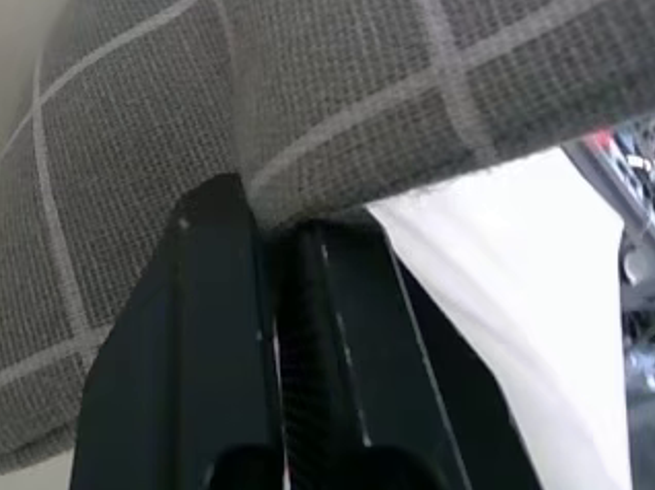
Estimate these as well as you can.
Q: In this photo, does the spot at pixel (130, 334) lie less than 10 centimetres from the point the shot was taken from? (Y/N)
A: Y
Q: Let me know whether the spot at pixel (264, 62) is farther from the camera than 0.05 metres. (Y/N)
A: Y
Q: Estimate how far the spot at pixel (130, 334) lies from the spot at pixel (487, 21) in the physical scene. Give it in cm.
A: 4.3 centimetres
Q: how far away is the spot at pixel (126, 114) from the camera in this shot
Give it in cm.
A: 11.3 centimetres
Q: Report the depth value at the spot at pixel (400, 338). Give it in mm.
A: 68 millimetres
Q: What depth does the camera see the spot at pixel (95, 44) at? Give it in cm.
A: 12.3 centimetres
